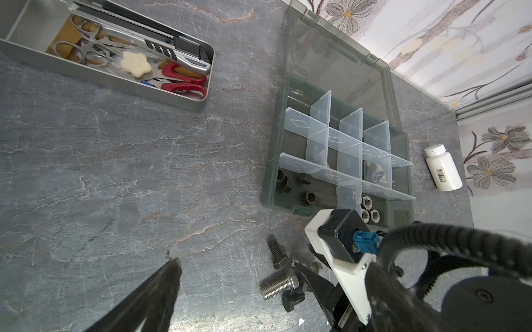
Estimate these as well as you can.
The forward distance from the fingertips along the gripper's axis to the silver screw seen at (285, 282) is 0.092 meters.
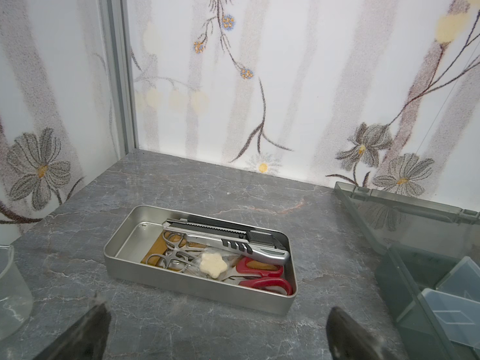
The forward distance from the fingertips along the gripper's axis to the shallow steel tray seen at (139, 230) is 0.159 meters.
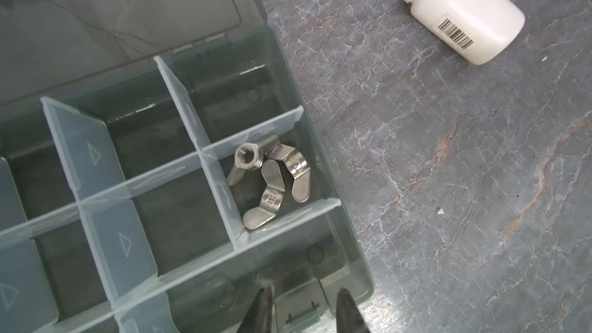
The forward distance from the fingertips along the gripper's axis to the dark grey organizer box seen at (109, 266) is 0.041 meters.
